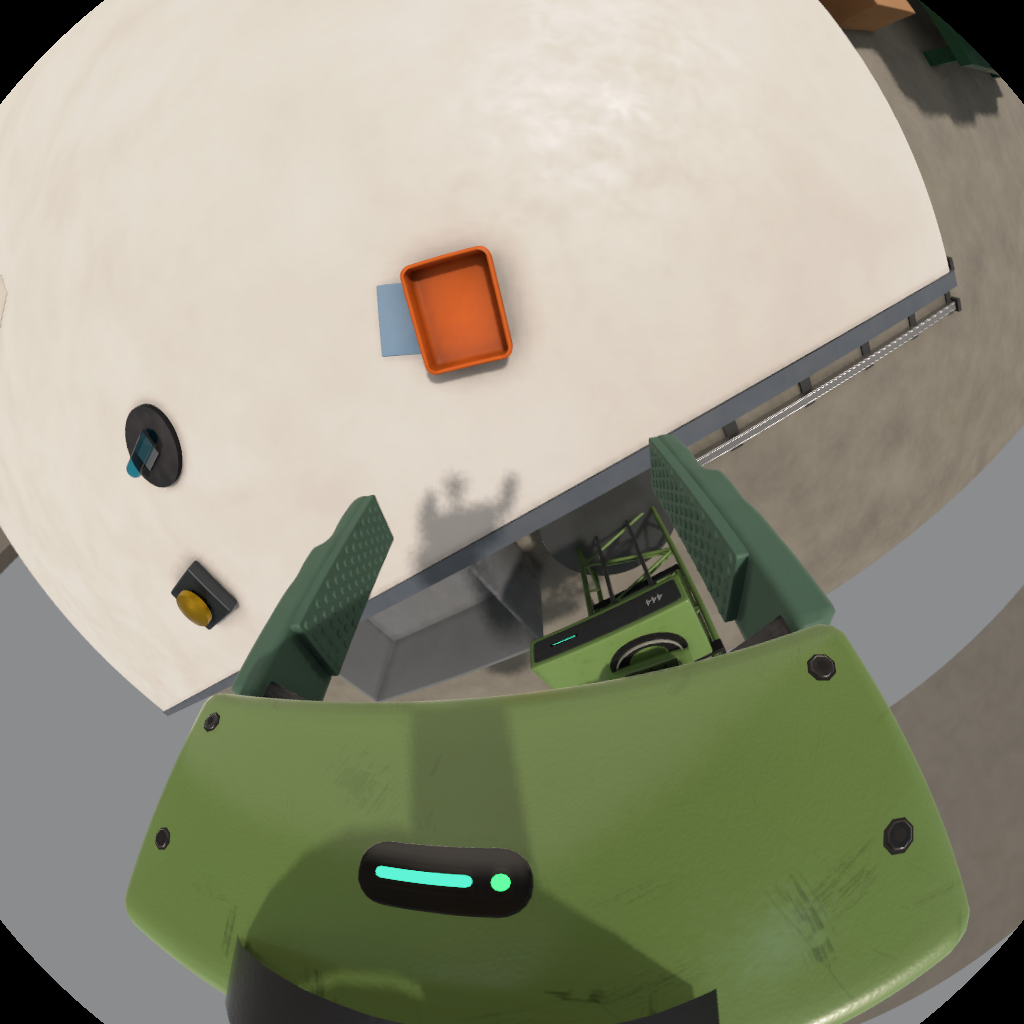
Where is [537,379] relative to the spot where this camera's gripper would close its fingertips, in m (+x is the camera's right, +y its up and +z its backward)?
(0.031, 0.152, -0.311)

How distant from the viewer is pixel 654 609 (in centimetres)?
70.4

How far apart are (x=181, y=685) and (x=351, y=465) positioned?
4.058 ft

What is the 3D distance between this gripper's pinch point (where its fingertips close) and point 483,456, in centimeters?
37.3

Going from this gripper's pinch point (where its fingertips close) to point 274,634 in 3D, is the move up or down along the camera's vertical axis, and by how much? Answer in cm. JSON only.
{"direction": "down", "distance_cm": 3.9}

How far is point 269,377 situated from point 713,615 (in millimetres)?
2205

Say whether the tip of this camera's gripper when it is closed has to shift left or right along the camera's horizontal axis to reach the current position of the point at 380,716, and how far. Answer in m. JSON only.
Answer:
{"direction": "left", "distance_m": 0.018}

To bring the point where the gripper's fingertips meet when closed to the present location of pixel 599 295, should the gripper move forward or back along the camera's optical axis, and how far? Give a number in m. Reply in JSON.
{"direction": "forward", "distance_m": 0.255}

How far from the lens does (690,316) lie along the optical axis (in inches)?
15.97

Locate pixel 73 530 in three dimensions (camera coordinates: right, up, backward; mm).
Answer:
(-1236, -52, -611)

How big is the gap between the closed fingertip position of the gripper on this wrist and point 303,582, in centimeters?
8.0

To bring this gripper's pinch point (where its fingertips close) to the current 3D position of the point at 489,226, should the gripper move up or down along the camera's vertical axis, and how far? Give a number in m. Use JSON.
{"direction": "up", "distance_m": 0.311}

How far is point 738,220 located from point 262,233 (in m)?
0.596

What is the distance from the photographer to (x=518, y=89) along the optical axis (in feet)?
0.861

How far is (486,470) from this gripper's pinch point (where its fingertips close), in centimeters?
38.0

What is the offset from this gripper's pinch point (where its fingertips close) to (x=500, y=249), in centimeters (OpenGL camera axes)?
(-1.3, 28.7, -23.0)

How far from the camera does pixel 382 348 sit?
17.07 inches

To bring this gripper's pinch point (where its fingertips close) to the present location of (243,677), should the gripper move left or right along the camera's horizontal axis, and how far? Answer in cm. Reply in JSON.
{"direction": "left", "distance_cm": 6.4}

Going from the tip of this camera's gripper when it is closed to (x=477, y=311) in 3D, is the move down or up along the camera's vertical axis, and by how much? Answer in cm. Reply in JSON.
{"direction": "up", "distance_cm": 22.0}

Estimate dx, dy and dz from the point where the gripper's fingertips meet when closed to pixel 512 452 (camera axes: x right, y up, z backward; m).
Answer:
(0.001, 0.069, -0.362)
